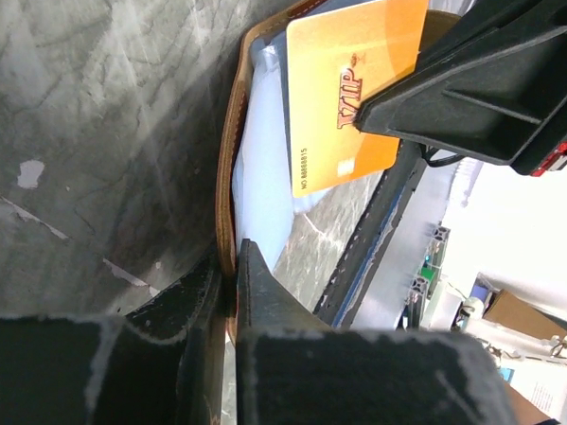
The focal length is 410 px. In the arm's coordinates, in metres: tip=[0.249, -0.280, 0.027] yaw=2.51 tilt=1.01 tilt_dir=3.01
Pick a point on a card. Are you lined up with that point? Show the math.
Card: pixel (353, 44)
Where the gripper would land if lowered vertically: (197, 231)
Gap right in the image ≈ 0.048 m
Gap up in the image ≈ 0.068 m
Image right, in the arm's axes = (cos(yaw), sin(yaw)) = (cos(2.51), sin(2.51)) = (-0.807, 0.590)
Image up, in the arm's axes = (-sin(yaw), cos(yaw)) = (-0.590, -0.807)
Move = gap right · image right + gap up · image up = 0.048 · (-0.807, 0.590) + 0.068 · (-0.590, -0.807) = (-0.079, -0.027) m
Target = tip + move = (0.249, -0.280) + (-0.079, -0.027) = (0.170, -0.307) m
Length of the move = √((-0.079)² + (-0.027)²) = 0.083 m
Lined up (within 0.02 m)? 0.083 ≥ 0.02, so no
